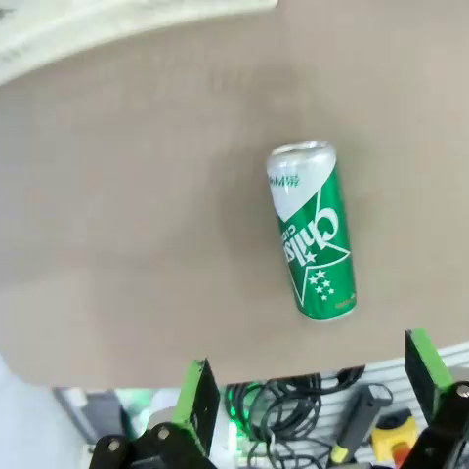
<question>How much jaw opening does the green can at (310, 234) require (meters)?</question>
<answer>0.047 meters</answer>
